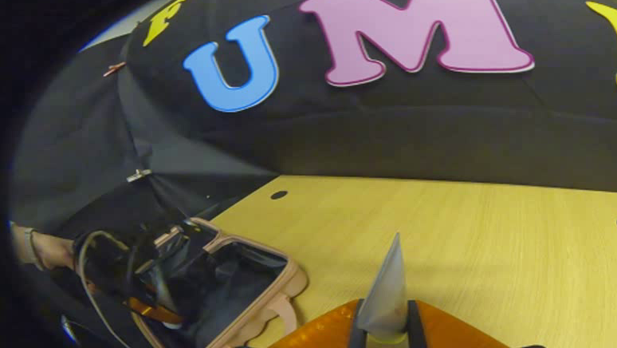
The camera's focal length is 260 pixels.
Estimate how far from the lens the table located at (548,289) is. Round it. Somewhere near 0.18 m.
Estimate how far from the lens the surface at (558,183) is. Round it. Somewhere near 0.35 m.
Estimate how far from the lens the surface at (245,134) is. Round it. Somewhere near 0.77 m.
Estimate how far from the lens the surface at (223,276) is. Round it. Somewhere near 0.46 m.
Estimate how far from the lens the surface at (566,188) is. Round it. Somewhere near 0.34 m.
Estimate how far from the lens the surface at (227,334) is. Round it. Somewhere near 0.25 m.
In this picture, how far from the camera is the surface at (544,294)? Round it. 0.18 m.
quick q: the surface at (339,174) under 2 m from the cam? yes
